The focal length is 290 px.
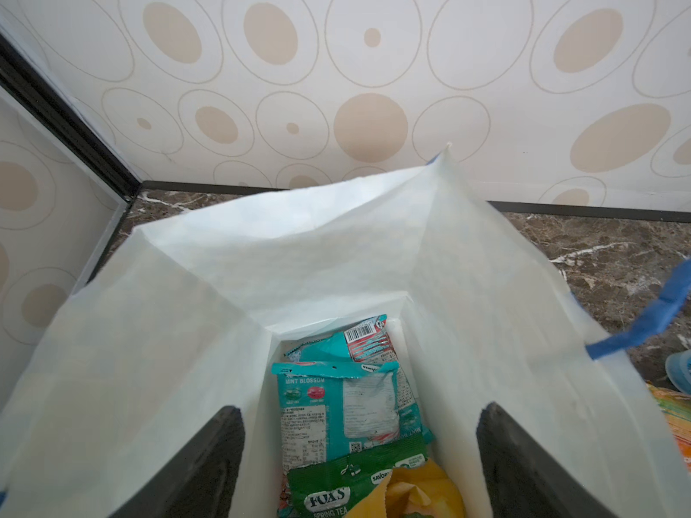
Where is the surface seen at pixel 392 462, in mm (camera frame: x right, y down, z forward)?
(45, 181, 273)

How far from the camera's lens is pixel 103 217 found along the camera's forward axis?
525mm

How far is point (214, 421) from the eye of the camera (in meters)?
0.086

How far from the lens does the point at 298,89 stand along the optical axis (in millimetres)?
373

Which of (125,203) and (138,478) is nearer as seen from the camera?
(138,478)

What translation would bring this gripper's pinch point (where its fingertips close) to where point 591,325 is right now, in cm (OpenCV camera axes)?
(8.2, -2.9, 0.3)

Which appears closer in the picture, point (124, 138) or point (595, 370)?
point (595, 370)

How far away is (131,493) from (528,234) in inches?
19.39

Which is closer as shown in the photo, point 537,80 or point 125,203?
point 537,80

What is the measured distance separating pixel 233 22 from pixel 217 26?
20 mm

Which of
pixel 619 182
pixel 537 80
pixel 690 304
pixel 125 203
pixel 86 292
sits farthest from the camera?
pixel 125 203

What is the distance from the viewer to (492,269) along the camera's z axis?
13.6 cm

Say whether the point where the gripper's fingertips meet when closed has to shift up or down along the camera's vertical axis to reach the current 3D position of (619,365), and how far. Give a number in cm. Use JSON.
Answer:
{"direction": "up", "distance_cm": 1.8}

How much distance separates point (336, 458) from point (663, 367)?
0.401 metres

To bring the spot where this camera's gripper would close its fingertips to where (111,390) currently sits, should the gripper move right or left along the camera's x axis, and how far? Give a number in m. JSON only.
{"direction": "left", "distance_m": 0.106}

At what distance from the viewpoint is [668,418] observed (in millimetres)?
262

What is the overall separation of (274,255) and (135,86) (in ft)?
1.272

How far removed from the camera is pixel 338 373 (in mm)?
303

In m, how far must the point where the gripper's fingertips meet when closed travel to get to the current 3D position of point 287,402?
0.226

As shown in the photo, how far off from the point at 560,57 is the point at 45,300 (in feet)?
2.406

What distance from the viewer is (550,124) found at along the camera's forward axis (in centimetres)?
36.7

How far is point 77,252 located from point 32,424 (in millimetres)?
500

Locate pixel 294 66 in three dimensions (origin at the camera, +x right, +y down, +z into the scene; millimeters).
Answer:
(-60, -214, 349)

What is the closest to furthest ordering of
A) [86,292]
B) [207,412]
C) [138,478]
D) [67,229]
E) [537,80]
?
[86,292] → [138,478] → [207,412] → [537,80] → [67,229]

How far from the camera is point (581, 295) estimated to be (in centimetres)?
37.8

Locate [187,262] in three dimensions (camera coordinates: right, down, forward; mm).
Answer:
(-83, 2, 158)

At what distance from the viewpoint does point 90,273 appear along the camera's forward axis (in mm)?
497
